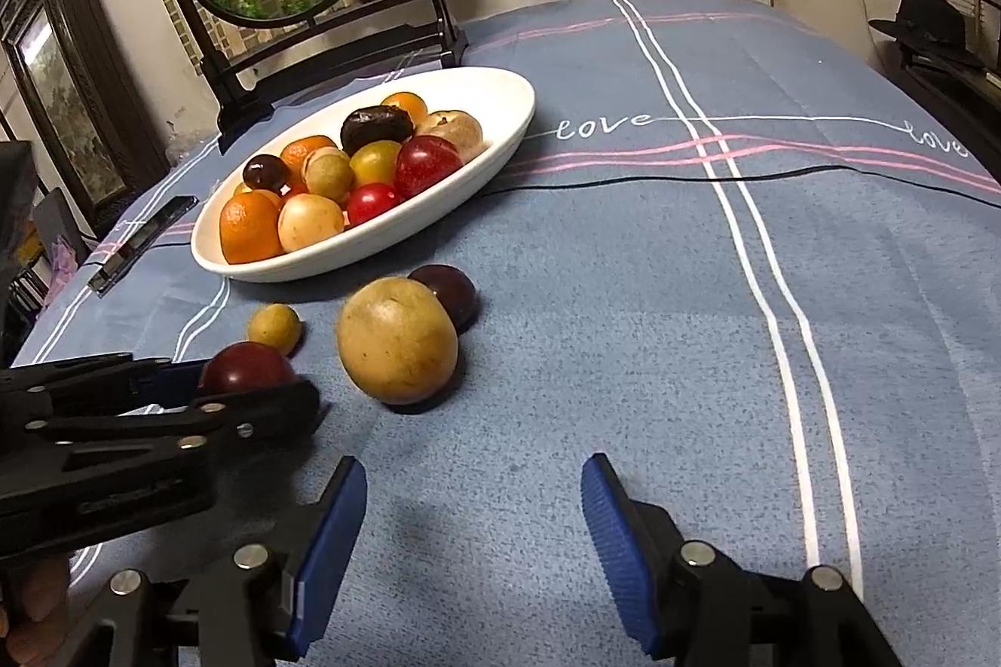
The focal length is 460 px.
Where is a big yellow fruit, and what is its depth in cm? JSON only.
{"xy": [397, 340], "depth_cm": 14.9}
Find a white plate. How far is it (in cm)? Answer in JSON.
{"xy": [497, 98], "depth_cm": 29.7}
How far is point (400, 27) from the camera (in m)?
0.484
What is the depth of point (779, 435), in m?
0.118
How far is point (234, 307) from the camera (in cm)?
25.6
